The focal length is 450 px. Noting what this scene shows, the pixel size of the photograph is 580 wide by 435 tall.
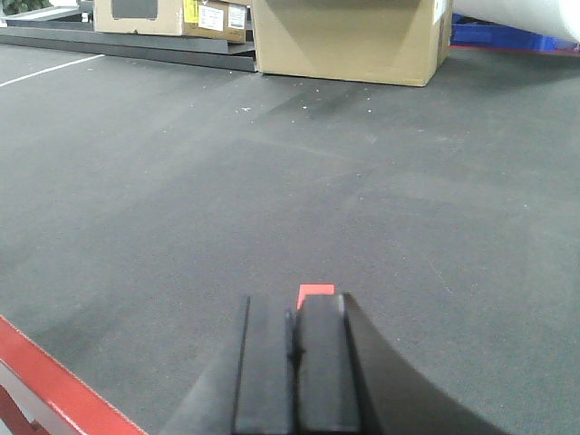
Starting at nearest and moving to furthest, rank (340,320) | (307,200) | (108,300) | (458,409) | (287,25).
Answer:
(458,409)
(340,320)
(108,300)
(307,200)
(287,25)

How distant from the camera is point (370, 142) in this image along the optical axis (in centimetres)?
78.9

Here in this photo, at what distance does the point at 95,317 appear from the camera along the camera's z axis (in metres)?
0.483

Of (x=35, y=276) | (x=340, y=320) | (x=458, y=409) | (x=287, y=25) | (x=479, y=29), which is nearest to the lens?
(x=458, y=409)

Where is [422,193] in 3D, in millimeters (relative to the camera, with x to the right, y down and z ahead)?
(187, -13, 634)

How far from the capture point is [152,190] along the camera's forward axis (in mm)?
712

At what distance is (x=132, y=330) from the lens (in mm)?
463

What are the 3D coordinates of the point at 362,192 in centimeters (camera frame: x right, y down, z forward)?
(10.5, -1.5, 65.2)

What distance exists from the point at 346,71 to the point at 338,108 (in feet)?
0.532

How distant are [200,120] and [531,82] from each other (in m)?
0.700

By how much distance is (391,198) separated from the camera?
2.069 feet

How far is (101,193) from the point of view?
28.30 inches

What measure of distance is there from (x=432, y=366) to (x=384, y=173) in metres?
0.353

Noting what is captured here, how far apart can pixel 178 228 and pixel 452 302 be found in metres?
0.359

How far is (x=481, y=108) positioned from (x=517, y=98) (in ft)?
0.276

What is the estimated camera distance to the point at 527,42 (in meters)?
1.149

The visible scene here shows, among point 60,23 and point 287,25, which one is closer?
point 287,25

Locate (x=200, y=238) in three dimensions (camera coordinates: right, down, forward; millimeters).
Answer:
(-117, 48, 590)

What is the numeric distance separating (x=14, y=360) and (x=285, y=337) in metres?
0.441

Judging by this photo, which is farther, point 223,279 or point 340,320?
point 223,279

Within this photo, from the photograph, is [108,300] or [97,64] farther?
[97,64]

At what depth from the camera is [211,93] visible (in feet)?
3.548

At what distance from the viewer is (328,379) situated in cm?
8.8
